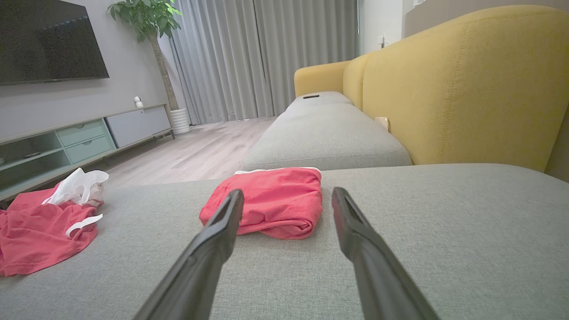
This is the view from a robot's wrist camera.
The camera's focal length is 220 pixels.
What's the camera depth reading for the spot at (x=63, y=30)? [metres] Tell me briefly.
Maybe 1.93 metres.
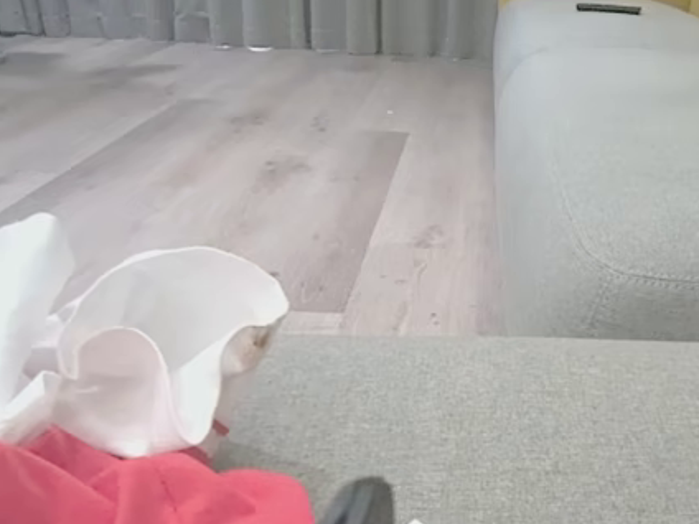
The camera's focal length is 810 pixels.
What's the camera depth reading for the spot at (x=658, y=219)? [metres] Tell me briefly.
Maybe 0.66 metres.
